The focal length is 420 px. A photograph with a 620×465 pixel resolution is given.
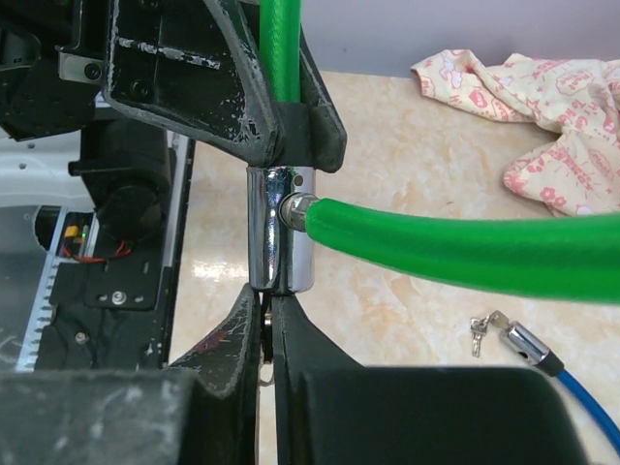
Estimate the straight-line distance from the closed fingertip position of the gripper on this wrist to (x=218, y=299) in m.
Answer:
0.29

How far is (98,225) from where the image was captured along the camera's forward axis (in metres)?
0.44

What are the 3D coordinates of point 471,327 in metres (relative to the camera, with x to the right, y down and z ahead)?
(0.171, 0.102, 0.455)

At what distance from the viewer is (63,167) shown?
315mm

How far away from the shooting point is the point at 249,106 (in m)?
0.11

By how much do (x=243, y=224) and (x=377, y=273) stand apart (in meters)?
0.16

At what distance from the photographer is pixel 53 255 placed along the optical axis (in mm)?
416

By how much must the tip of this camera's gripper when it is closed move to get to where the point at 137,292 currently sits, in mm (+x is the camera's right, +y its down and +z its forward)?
(-161, 38, 261)

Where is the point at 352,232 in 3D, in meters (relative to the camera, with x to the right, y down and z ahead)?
(0.008, 0.000, 0.084)

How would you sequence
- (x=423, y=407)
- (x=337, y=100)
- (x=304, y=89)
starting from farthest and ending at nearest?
1. (x=337, y=100)
2. (x=304, y=89)
3. (x=423, y=407)

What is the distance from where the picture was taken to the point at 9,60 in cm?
22.3

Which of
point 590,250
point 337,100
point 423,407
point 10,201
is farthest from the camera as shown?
point 337,100

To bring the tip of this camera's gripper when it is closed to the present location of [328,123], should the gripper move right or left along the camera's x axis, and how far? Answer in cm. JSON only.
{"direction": "right", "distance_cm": 1.9}

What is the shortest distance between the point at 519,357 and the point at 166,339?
365 mm

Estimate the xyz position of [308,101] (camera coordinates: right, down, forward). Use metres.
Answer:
(-0.001, -0.040, 0.130)

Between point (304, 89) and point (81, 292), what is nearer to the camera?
point (304, 89)

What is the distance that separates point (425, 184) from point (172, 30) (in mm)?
444

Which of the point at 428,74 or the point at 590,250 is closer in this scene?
the point at 590,250

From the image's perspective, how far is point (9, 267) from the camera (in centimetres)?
40.2

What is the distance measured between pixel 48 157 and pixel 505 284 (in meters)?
0.35

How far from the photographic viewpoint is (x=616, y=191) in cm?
53.2

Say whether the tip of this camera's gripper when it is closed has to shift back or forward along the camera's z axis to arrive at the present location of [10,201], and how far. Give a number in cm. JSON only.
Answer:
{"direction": "forward", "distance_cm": 17.9}

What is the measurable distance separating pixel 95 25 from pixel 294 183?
0.10 m

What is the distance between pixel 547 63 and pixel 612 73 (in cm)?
8.6

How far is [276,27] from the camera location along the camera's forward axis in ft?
0.40

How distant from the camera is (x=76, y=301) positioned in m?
0.40
